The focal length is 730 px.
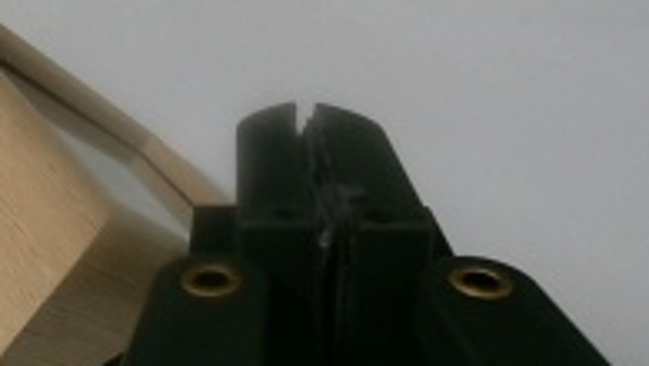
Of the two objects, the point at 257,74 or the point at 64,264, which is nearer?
the point at 64,264

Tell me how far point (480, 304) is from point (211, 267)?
0.085 ft

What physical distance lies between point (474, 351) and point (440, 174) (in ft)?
0.533

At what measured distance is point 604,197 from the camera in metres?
0.214

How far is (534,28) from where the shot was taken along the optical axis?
26.2 centimetres

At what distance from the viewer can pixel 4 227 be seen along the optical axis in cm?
6.5

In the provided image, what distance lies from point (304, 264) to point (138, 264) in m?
0.019

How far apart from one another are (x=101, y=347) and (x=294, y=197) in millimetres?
28

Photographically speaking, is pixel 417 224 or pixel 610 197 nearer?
pixel 417 224

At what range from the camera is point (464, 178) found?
0.223 m

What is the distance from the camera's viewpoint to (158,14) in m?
0.295

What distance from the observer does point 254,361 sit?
0.061 meters

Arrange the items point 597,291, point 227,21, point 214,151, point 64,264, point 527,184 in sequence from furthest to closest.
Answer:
point 227,21 → point 214,151 → point 527,184 → point 597,291 → point 64,264

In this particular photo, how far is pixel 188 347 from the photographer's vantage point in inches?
2.42

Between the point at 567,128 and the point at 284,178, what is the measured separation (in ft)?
0.531

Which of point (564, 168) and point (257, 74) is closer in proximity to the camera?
point (564, 168)

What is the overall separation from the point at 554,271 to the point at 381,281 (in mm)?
131

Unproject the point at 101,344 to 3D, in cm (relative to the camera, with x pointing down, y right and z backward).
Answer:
(1.6, -2.3, -7.2)

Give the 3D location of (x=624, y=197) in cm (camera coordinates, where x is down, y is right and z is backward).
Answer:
(0.4, 8.2, -21.3)

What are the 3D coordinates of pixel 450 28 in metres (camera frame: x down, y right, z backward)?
(-0.056, 0.045, -0.267)

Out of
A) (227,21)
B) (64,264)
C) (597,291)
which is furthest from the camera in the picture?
(227,21)

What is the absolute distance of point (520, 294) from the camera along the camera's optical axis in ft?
0.239

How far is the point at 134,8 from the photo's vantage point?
0.300m
